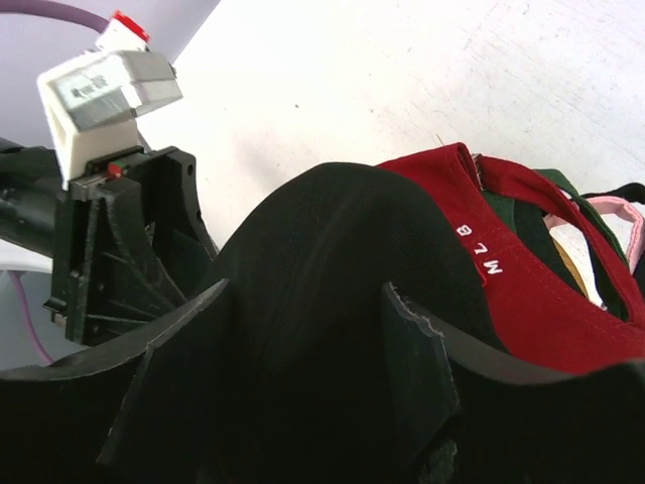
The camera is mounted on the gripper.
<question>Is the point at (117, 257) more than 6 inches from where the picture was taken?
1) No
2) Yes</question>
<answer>2)</answer>
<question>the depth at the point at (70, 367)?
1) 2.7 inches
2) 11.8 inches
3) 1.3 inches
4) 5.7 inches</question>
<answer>1)</answer>
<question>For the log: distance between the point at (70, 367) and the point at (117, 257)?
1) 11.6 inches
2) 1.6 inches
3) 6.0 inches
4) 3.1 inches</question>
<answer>3)</answer>
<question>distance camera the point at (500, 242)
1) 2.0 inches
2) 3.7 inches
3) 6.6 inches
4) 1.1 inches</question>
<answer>3)</answer>
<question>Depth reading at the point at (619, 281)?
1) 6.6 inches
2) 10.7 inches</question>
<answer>1)</answer>
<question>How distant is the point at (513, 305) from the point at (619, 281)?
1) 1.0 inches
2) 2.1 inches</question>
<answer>2)</answer>
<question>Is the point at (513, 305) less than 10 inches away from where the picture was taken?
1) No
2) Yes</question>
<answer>2)</answer>
